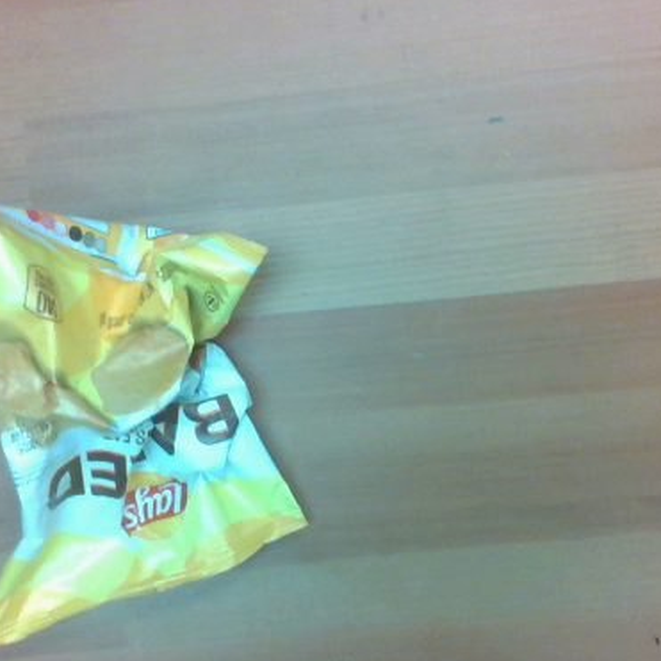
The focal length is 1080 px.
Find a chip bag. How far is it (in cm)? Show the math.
Location: (150, 485)
Edges: (139, 227), (147, 592)
Apparent size = sqrt((147 - 139)**2 + (592 - 227)**2) = 365 px
True size ~ 13.6 cm
Depth = focal length * true size / apparent size = 1080 * 13.6 / 365 = 40.2 cm
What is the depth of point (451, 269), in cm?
43.3
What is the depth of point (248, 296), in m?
0.434
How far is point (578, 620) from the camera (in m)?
0.429
